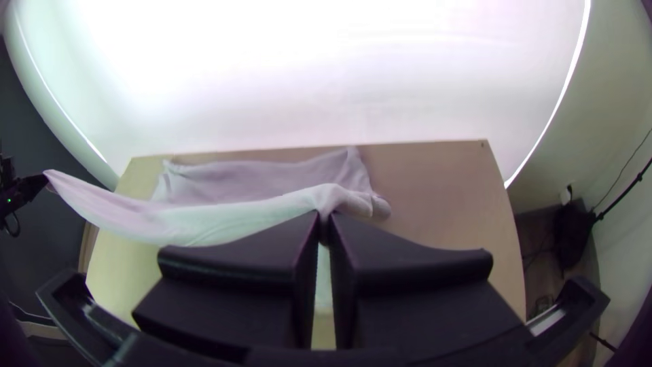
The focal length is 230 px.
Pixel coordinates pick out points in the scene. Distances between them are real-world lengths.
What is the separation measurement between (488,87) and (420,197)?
0.954ft

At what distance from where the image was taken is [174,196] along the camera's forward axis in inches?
21.11

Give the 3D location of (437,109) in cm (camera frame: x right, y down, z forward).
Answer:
(25.3, -10.1, 47.4)

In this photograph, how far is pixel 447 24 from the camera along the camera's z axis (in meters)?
0.323

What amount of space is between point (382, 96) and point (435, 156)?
0.574 feet

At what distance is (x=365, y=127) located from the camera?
0.535m

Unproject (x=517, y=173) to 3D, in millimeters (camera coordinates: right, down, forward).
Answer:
(721, 70, 649)

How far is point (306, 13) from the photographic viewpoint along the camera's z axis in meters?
0.344

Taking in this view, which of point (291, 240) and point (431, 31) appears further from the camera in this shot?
point (431, 31)

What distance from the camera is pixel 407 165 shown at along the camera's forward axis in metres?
0.468

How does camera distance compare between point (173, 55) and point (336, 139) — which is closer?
point (173, 55)

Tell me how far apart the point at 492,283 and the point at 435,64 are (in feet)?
1.377

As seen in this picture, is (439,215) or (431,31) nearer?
(431,31)

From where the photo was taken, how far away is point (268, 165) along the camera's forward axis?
21.23 inches

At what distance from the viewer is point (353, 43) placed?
0.383m

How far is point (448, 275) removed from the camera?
0.037 metres

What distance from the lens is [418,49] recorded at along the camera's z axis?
0.375 metres

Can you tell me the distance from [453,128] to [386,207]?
0.275 metres

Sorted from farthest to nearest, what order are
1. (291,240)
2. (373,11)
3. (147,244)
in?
1. (147,244)
2. (373,11)
3. (291,240)

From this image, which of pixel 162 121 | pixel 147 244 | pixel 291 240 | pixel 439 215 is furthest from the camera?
pixel 162 121

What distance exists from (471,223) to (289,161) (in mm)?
411

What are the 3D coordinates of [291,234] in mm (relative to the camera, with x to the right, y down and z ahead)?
(-10, 24, 69)

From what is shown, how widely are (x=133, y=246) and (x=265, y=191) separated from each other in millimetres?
451
